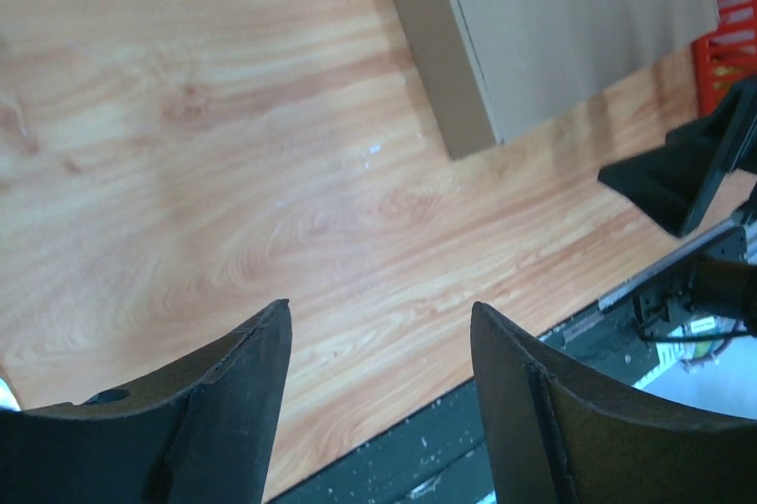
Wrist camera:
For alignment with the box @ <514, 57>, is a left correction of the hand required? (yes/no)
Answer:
No.
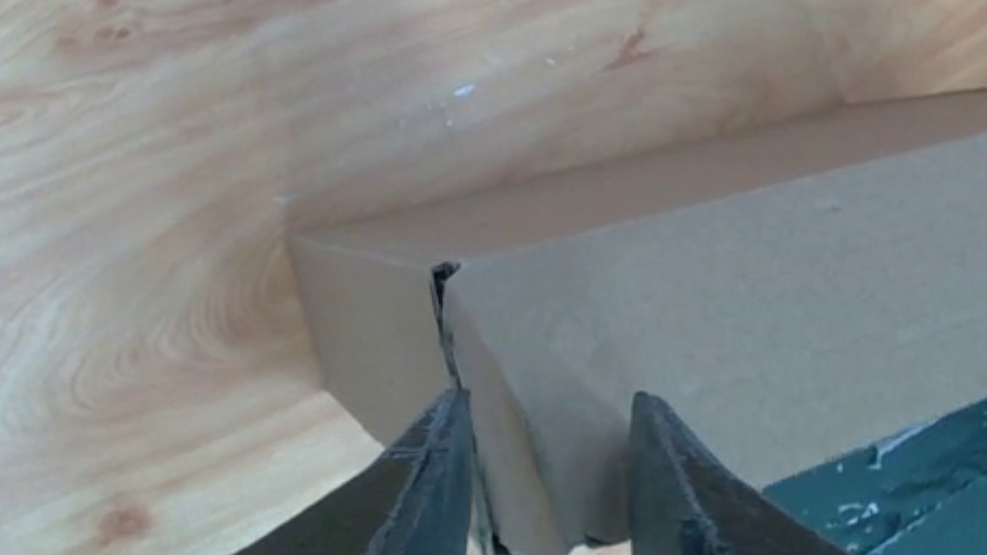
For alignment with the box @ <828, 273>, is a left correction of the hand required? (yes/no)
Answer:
No.
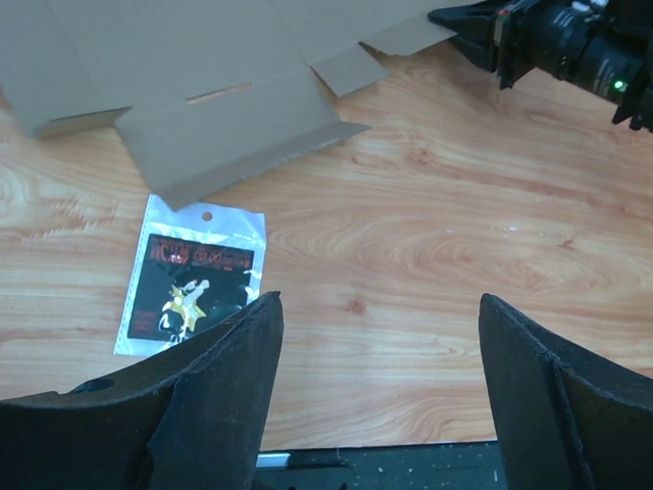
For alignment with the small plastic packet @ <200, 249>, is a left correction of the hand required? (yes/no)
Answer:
Yes.
